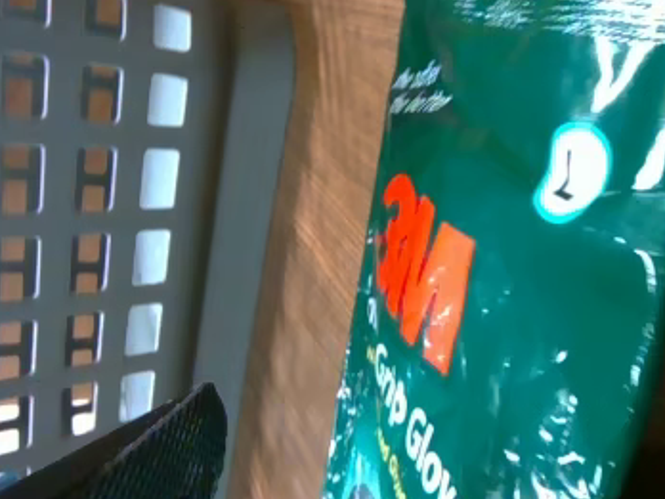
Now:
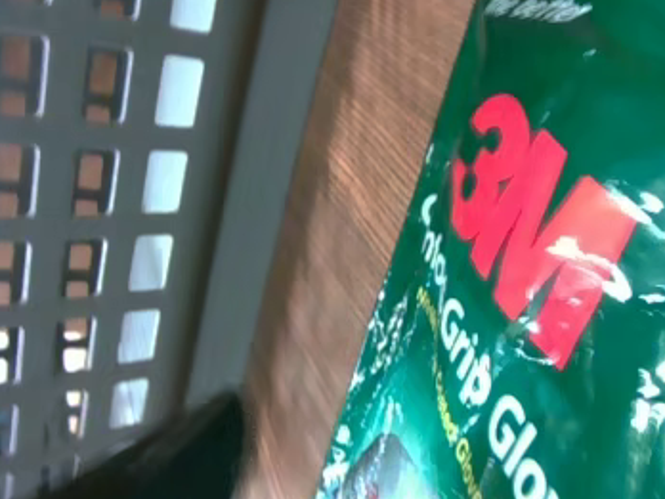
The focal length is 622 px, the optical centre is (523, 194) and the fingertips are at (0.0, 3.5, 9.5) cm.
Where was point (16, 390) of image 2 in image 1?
[27, 451]
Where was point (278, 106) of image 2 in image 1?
[248, 181]
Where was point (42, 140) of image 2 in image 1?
[43, 232]
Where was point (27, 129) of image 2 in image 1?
[29, 224]
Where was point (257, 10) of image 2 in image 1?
[224, 98]
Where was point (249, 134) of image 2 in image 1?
[224, 208]
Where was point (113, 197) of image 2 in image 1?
[107, 275]
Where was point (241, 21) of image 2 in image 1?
[211, 109]
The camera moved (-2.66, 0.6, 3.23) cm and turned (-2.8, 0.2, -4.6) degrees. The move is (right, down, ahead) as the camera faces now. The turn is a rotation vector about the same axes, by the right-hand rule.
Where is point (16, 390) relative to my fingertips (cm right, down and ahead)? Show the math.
Same point in image 1: (27, 451)
Lens distortion: small, but the point shifts too little to triangulate reliably
Depth by eye: about 23.3 cm
Right of the camera: about -19.3 cm
Down from the camera: about 7.4 cm
Offset = (right, down, depth) - fingertips = (-19.3, 7.4, 23.3) - (0.0, 3.5, 9.5) = (-19.3, 3.9, 13.8) cm
Between the fingers? no
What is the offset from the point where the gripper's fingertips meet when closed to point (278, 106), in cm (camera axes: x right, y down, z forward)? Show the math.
Same point in image 1: (248, 181)
Lens distortion: small
Corrected for the turn = (248, 181) rotated by (2.8, -0.2, 4.6) degrees = (248, 128)
Parallax in x = 248 - 278 = -30 px
Pixels from centre = 248 - 523 = -275 px
Depth = (focal length * move right - pixels from centre * move ahead) / parallax = (622 * (-2.66) - (-275) * 3.23) / (-30) = (-1654.52 - (-888.25)) / (-30) = -766.27 / (-30) = 25.5 cm
Right of the camera = (x - centre x) * depth / focal length = (278 - 523) * 25.5 / 622 = -10.0 cm
Down from the camera = (y - centre y) * depth / focal length = (106 - 194) * 25.5 / 622 = -3.6 cm
Offset = (right, down, depth) - fingertips = (-10.0, -3.6, 25.5) - (0.0, 3.5, 9.5) = (-10.0, -7.1, 16.0) cm
Between the fingers? no
